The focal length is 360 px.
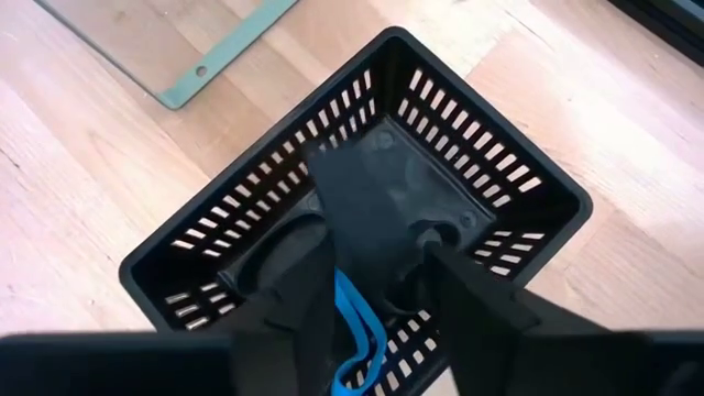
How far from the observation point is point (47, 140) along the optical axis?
210 millimetres

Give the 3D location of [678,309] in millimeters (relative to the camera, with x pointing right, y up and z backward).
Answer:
(167, -58, -182)

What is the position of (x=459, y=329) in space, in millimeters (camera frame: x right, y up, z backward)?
(25, -31, -82)

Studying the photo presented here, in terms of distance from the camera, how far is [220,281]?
0.18m

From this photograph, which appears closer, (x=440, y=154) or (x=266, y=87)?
(x=440, y=154)

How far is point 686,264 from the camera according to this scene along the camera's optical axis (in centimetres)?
18.5

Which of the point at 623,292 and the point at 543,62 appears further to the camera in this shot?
the point at 543,62

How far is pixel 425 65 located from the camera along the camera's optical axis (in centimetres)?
15.6

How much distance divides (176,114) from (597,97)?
0.24 metres

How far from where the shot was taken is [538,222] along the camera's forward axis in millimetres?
153

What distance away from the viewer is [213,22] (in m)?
0.22

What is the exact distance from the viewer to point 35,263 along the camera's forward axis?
197 mm

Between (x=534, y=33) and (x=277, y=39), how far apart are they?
154 mm

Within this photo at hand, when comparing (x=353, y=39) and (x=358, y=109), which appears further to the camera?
(x=353, y=39)

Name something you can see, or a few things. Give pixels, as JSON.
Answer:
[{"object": "blue loop clip", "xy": [354, 322]}]

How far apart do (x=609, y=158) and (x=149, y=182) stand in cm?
26.0

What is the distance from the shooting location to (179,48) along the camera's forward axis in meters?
0.22

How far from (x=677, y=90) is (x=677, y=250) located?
91 millimetres
